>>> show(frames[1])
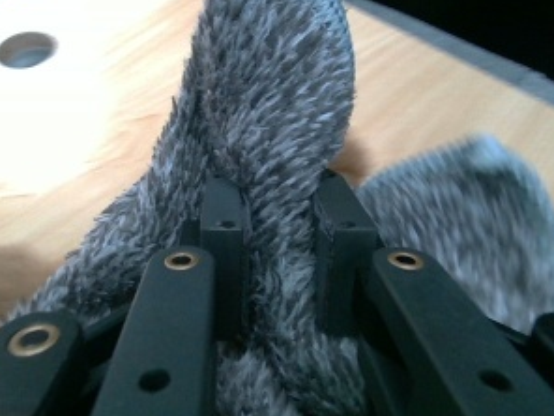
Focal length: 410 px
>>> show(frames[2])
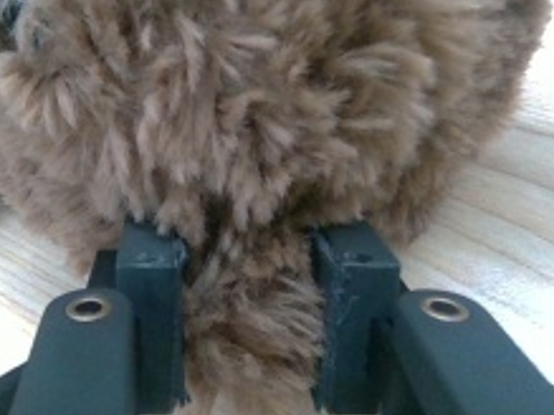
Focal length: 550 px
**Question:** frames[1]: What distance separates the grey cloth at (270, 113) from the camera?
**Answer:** 98 millimeters

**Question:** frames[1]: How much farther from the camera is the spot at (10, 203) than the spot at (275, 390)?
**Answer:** 149 millimeters

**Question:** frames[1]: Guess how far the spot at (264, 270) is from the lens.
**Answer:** 93 millimeters

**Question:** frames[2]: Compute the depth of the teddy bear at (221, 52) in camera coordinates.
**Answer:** 68 millimeters

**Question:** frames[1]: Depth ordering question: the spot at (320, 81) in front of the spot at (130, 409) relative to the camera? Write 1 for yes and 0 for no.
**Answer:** 0

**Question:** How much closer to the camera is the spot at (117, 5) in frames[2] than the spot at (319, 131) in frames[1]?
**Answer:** 32 millimeters

